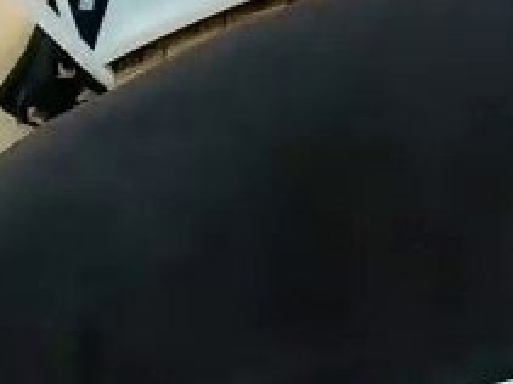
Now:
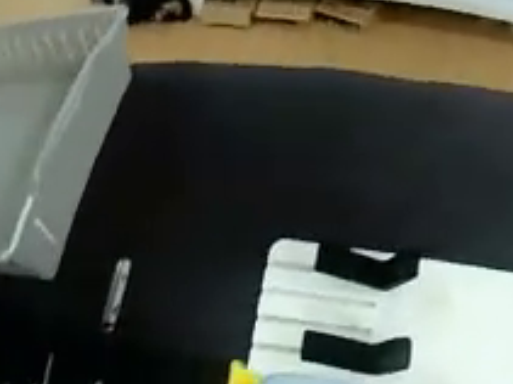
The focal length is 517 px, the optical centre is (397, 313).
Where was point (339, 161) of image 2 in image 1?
[14, 290]
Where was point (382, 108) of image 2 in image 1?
[65, 162]
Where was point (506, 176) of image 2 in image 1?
[258, 176]
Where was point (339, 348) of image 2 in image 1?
out of view
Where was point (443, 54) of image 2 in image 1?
hidden
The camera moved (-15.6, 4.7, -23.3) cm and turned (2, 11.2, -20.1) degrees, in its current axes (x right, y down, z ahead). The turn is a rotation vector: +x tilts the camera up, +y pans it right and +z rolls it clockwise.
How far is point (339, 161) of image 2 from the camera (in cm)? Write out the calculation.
Same point in image 1: (14, 290)
Lens distortion: too large to triangulate
Depth ≈ 39.1 cm
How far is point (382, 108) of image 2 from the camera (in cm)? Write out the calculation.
Same point in image 1: (65, 162)
Lens distortion: too large to triangulate
Depth ≈ 41.3 cm
